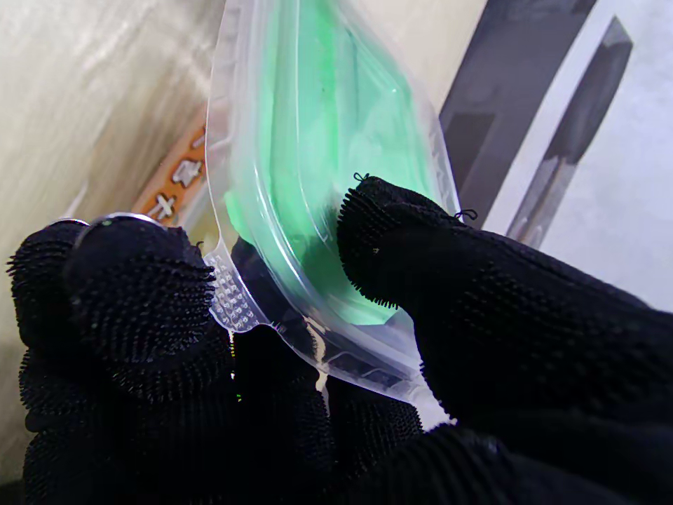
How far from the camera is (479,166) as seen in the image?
0.484 m

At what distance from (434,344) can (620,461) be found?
30 millimetres

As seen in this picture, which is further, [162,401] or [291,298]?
[291,298]

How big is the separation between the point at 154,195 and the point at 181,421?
140 mm

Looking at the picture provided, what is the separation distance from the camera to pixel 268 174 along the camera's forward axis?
0.336 ft

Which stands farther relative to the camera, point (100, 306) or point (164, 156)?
point (164, 156)

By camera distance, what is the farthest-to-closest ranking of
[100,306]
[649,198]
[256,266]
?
[649,198] > [256,266] > [100,306]

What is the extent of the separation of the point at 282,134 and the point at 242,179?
19mm

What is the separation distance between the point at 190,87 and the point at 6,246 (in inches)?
4.56

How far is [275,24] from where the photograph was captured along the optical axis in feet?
0.365

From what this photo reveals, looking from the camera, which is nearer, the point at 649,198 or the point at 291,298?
the point at 291,298

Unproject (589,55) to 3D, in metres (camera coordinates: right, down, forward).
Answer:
(0.295, -0.232, 0.476)

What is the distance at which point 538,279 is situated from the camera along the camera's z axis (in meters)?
0.064

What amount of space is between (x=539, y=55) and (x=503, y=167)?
0.527ft

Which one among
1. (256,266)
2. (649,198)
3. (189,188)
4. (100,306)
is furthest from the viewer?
(649,198)

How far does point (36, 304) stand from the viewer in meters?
0.072

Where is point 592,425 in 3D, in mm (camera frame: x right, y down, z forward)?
(33, 23, 53)

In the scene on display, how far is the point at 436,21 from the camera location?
438mm

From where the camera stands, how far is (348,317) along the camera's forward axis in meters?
0.114

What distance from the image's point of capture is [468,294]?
6.7cm

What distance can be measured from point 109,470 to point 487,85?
1.872 ft

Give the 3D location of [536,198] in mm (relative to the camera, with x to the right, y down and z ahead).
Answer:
(219, -59, 442)

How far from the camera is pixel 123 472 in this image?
0.243ft
